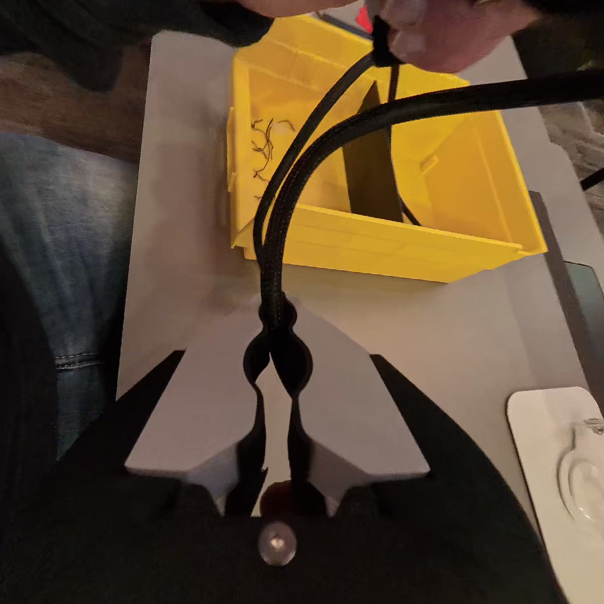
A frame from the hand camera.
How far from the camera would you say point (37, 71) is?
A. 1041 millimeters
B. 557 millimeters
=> A. 1041 millimeters
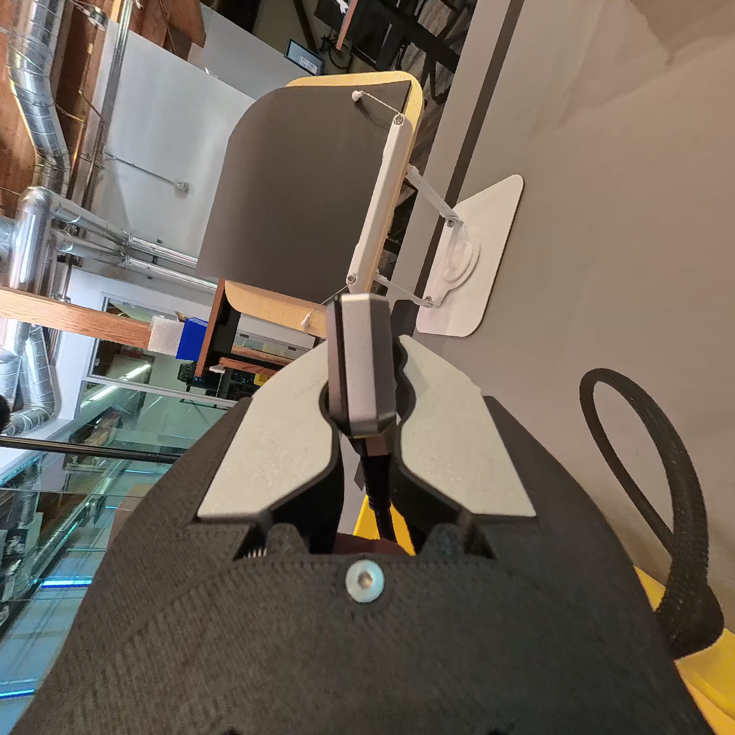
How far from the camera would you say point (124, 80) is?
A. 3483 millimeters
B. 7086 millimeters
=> A. 3483 millimeters
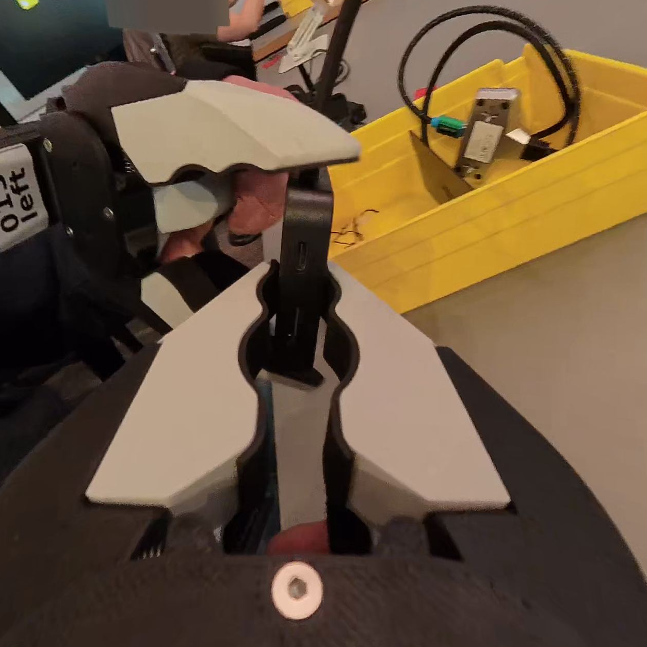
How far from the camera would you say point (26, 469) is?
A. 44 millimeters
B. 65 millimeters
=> B. 65 millimeters
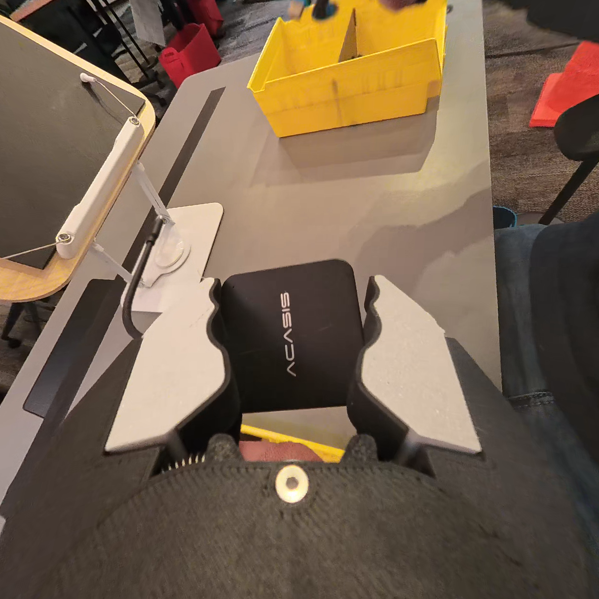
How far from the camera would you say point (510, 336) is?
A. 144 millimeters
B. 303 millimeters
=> B. 303 millimeters
